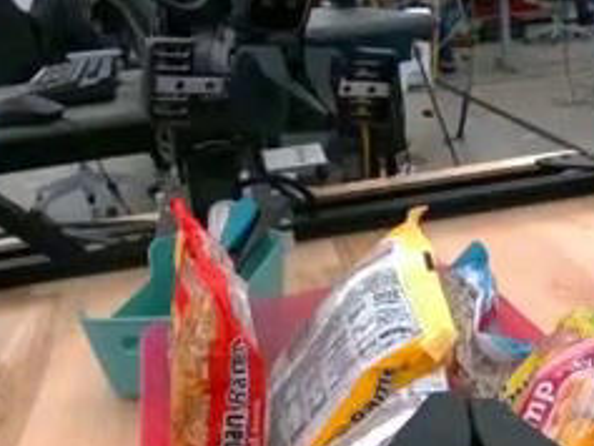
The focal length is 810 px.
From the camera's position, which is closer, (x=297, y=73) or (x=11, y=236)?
(x=297, y=73)

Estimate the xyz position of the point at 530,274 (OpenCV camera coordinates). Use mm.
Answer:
(178, 39, 610)

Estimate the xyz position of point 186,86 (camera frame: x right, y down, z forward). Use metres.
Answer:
(-0.070, -0.087, 0.552)

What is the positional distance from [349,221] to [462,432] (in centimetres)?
68.6

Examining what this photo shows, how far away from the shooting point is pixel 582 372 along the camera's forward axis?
0.857ft

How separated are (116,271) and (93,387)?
23.0 cm

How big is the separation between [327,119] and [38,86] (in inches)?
36.97

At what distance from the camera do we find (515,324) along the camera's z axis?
1.247 ft

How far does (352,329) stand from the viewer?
35.3cm

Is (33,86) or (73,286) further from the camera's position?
(33,86)

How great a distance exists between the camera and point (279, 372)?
15.50 inches

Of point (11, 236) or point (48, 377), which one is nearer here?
point (48, 377)

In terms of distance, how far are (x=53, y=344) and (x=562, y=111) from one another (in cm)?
484.5

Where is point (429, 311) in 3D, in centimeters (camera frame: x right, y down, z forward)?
(5.7, 3.8, 34.2)

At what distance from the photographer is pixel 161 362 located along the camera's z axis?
1.409 feet

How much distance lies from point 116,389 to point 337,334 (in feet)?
0.659

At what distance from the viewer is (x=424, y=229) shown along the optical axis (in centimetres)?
74.3

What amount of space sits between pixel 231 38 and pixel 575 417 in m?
0.396

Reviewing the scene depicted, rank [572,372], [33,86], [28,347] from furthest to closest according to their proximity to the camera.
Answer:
[33,86] → [28,347] → [572,372]

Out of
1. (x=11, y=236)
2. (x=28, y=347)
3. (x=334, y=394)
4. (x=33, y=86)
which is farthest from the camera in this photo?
(x=33, y=86)

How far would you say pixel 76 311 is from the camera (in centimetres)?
66.1

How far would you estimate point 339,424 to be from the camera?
0.333m

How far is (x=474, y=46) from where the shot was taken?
5730 millimetres
